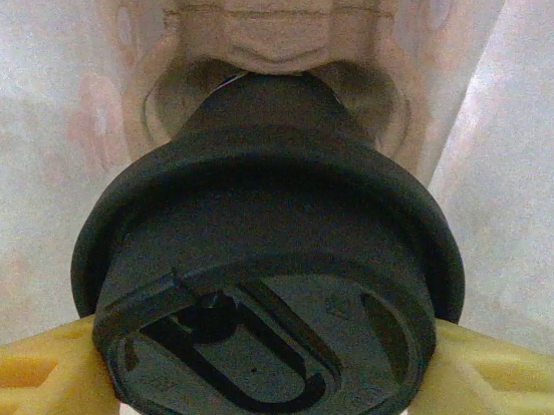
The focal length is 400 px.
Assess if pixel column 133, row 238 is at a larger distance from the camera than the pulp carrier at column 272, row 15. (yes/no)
no
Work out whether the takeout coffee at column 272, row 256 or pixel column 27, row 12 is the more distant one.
Pixel column 27, row 12 is the more distant one.
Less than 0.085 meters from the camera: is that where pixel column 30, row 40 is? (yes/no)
no
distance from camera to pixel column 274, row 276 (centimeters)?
The camera is 6.3 centimeters from pixel column 274, row 276.
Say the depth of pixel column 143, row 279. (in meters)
0.067 meters.
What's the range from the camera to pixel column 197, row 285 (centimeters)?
It's 6.3 centimeters away.
